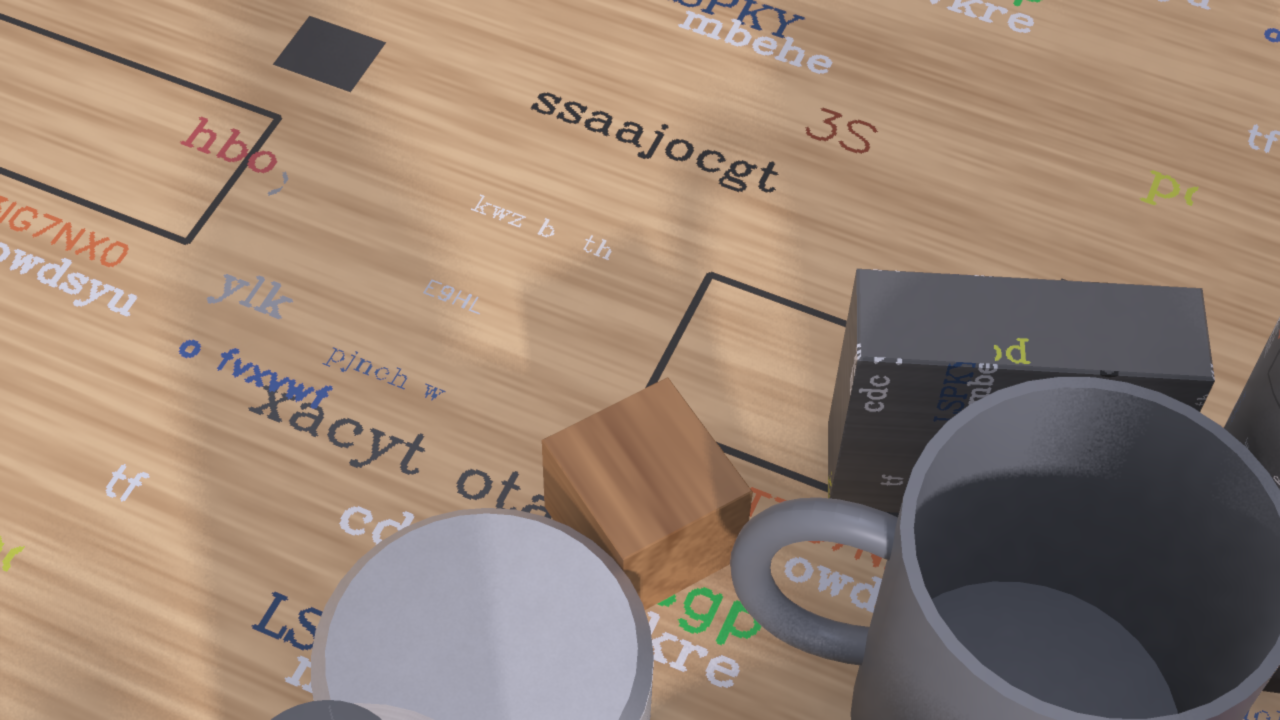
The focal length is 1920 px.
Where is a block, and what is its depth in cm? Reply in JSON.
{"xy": [648, 490], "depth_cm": 49.8}
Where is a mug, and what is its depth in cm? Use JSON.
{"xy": [1051, 566], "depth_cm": 51.1}
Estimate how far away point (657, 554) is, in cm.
49.6
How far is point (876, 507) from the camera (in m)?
0.535
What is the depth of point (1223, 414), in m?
0.558
